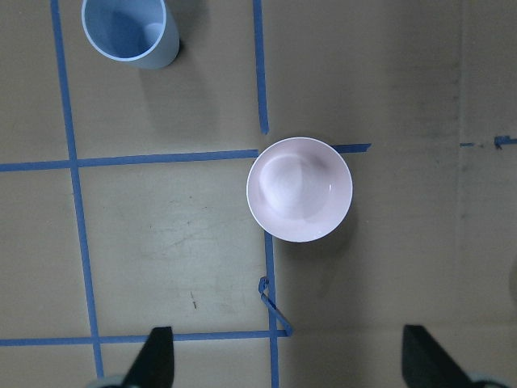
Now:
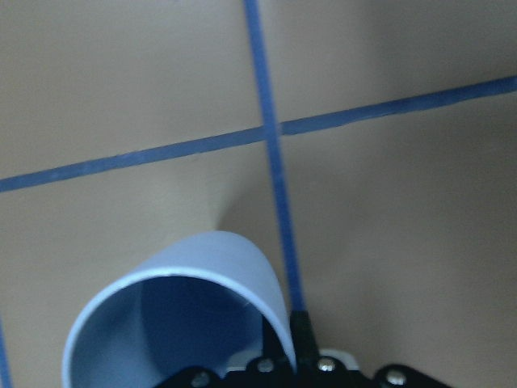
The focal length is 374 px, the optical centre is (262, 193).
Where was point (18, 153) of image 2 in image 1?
out of view
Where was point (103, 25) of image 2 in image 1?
out of view
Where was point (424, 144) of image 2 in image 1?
out of view
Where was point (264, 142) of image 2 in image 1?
out of view
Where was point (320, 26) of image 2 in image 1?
out of view
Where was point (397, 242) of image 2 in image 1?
[319, 21]
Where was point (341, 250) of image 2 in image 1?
[287, 22]
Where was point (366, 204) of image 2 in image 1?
out of view
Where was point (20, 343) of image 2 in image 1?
[76, 67]
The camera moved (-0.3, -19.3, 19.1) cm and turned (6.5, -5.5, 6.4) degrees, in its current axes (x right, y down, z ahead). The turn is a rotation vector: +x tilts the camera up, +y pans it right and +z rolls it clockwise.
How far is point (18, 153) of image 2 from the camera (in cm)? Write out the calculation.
Same point in image 1: out of view, so can't triangulate
Depth by eye ≈ 28.0 cm
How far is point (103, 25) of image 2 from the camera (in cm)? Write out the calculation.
Same point in image 1: out of view, so can't triangulate
Depth by eye ≈ 26.8 cm
